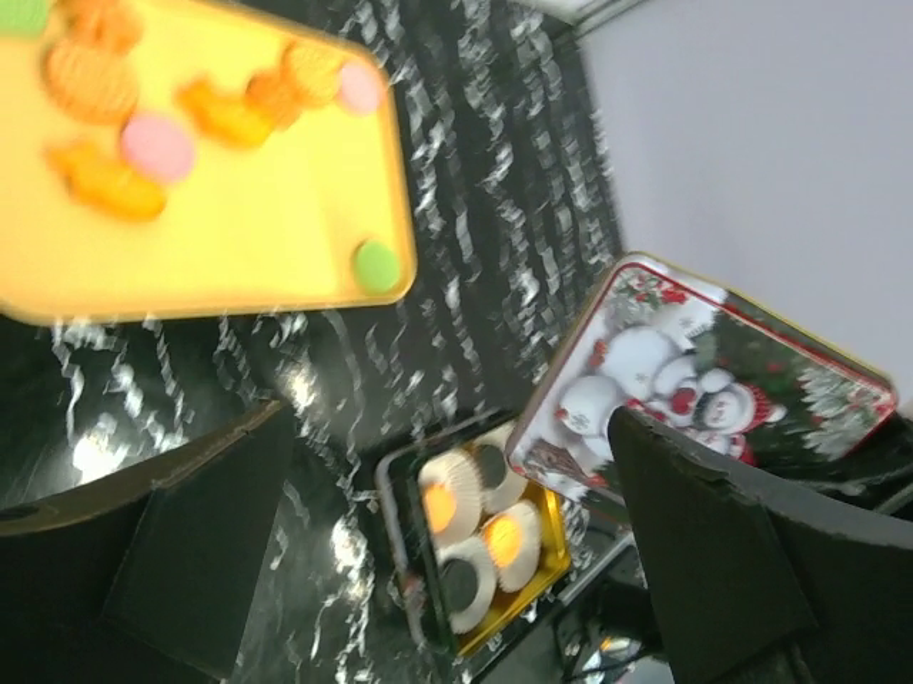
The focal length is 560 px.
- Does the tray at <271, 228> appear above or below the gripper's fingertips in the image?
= above
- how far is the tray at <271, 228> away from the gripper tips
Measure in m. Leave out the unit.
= 0.323
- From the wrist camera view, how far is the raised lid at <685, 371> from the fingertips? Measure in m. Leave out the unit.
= 0.217
